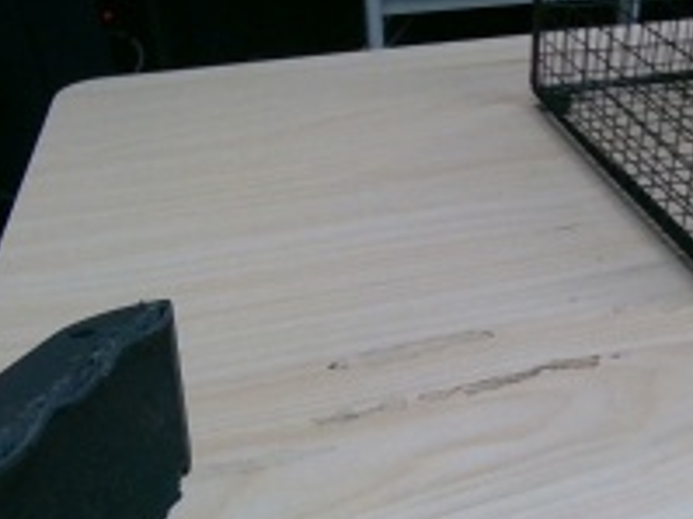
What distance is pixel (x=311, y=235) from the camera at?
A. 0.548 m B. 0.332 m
B
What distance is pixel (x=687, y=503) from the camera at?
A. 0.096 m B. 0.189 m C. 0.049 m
B
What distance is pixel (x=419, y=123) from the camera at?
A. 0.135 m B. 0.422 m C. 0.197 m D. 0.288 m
B
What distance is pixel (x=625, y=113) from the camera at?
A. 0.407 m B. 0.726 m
A
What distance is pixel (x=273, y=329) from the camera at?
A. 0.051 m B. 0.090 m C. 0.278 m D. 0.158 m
C
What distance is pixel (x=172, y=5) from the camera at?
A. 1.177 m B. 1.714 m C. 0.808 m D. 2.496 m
B
